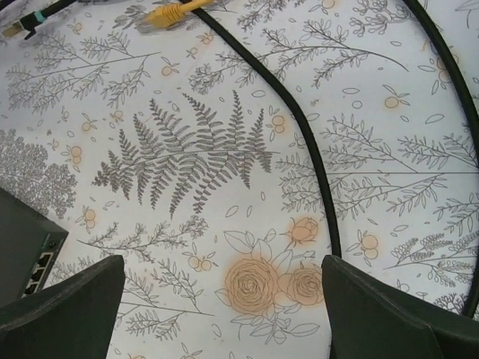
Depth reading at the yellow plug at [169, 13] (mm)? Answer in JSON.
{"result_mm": 281}

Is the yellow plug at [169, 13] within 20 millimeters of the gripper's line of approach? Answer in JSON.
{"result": false}

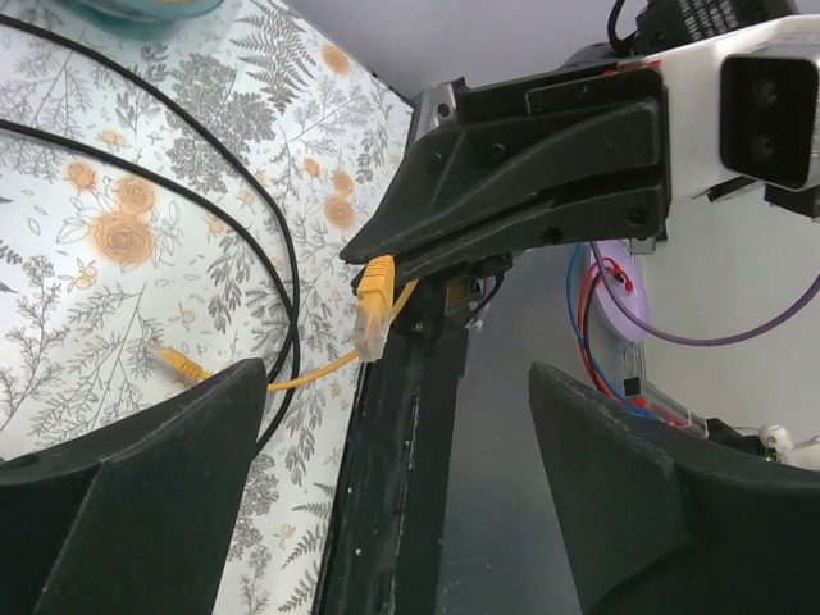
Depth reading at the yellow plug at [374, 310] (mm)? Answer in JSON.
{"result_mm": 166}

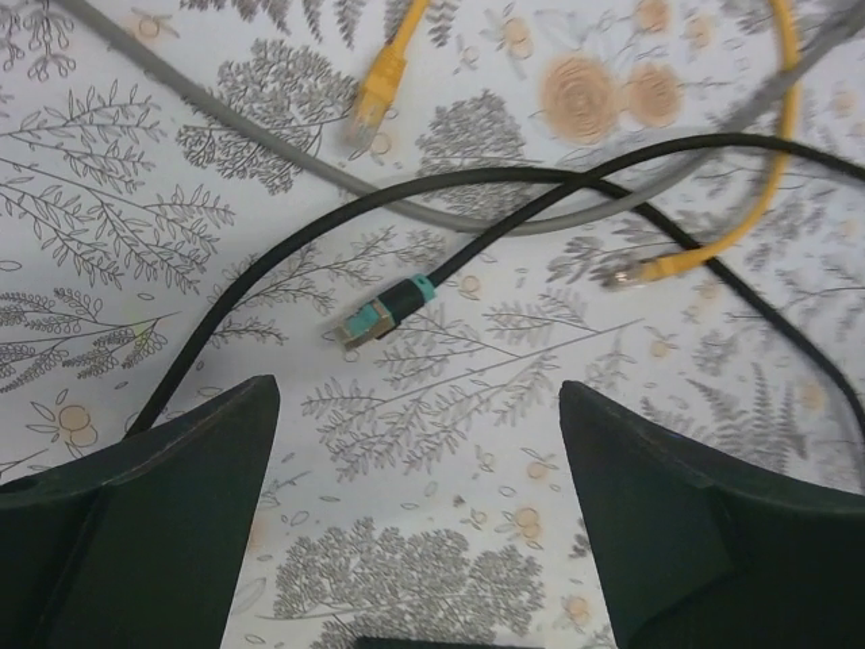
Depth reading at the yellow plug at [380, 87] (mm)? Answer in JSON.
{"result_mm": 208}

